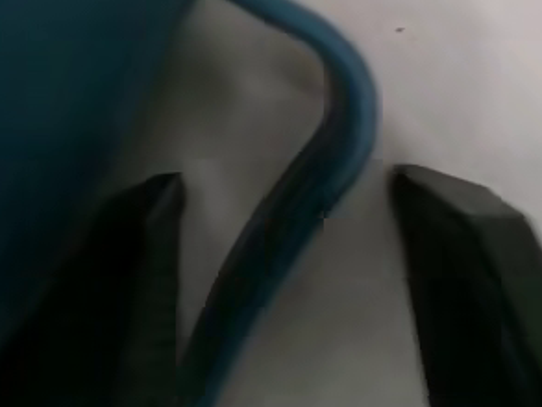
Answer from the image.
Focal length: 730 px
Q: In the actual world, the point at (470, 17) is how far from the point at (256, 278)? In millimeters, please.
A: About 45 millimeters
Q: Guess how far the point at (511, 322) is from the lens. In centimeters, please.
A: About 6.7 centimeters
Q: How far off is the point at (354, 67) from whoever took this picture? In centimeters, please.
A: About 9.5 centimeters
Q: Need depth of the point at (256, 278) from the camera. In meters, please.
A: About 0.094 meters
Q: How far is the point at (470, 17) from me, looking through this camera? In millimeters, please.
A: About 97 millimeters
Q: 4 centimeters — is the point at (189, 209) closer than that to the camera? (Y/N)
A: N
